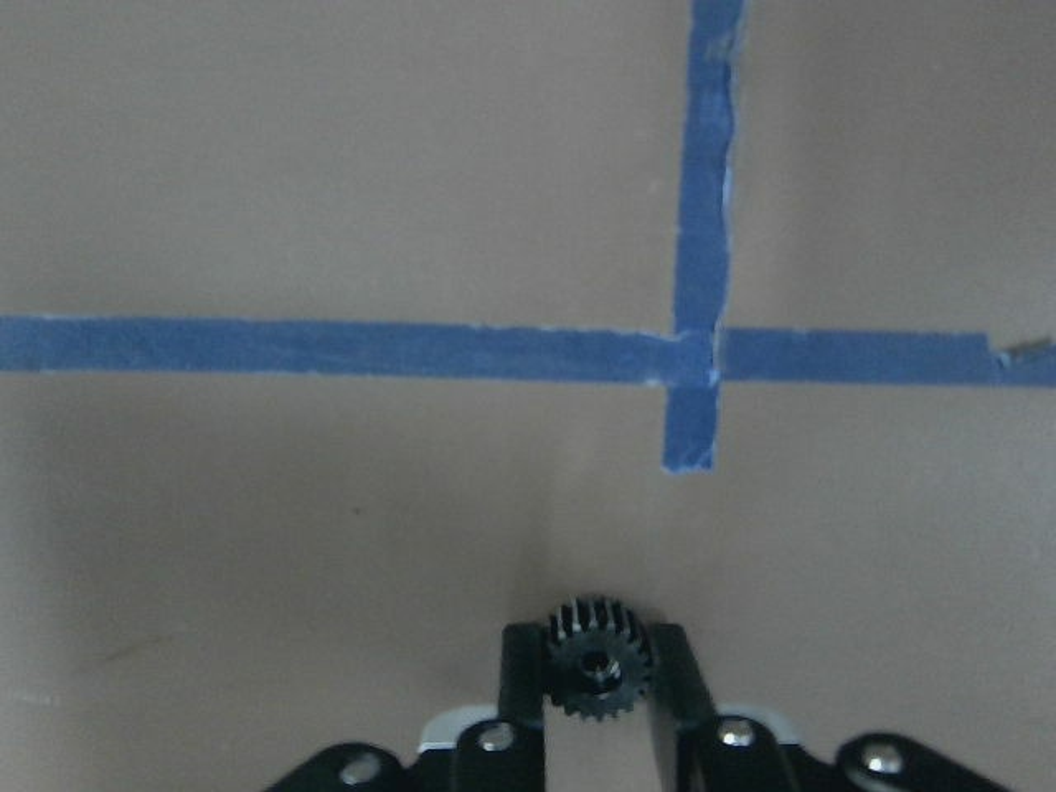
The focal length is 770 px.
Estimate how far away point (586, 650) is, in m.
0.14
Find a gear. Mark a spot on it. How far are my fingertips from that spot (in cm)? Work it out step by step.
Where the fingertips would meet: pixel (591, 673), depth ≈ 16.0 cm
Gear: pixel (599, 655), depth ≈ 14.4 cm
Ahead = object depth - fingertip depth = 14.4 - 16.0 = -1.6 cm
Right of the fingertips ≈ 0.0 cm
Down from the fingertips ≈ -0.9 cm
Straight-line distance = √(ahead² + right² + down²) = √((-1.6)² + 0.0² + (-0.9)²) = 1.8 cm
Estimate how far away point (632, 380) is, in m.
0.14
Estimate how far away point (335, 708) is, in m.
0.16
